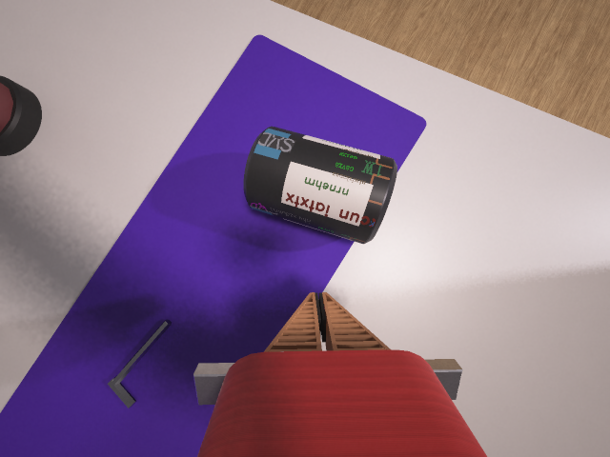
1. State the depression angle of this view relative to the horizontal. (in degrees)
82
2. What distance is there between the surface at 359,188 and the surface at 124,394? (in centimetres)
29.7
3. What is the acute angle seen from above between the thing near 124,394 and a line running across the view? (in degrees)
49
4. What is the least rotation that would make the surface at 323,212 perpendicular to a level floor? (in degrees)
45
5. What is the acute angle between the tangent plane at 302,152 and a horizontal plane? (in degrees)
17
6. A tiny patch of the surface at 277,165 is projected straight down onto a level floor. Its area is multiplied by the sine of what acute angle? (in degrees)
84
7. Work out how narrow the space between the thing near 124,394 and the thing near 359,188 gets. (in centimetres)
14.5
